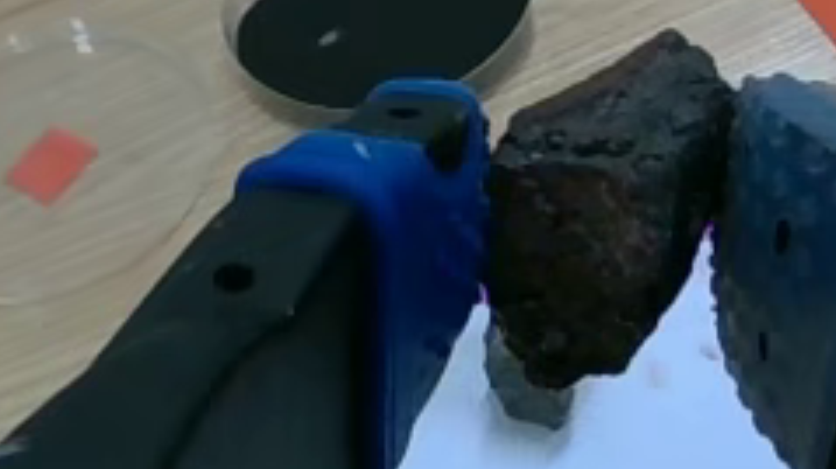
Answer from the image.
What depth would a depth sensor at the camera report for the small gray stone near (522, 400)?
30.1 cm.
